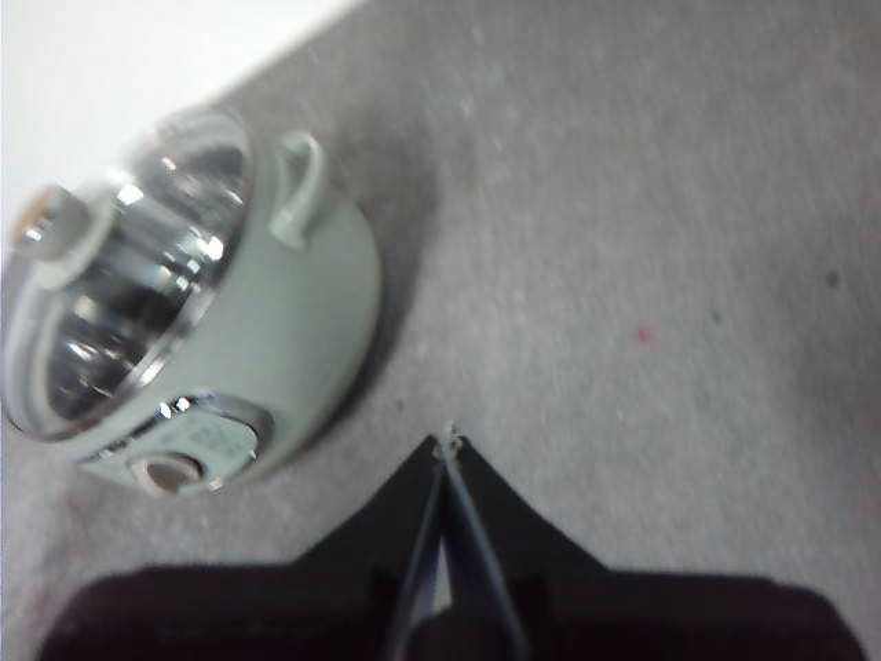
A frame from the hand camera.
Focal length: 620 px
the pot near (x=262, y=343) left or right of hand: Left
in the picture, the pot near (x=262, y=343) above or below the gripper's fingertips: Above
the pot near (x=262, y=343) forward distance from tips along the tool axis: 8 in
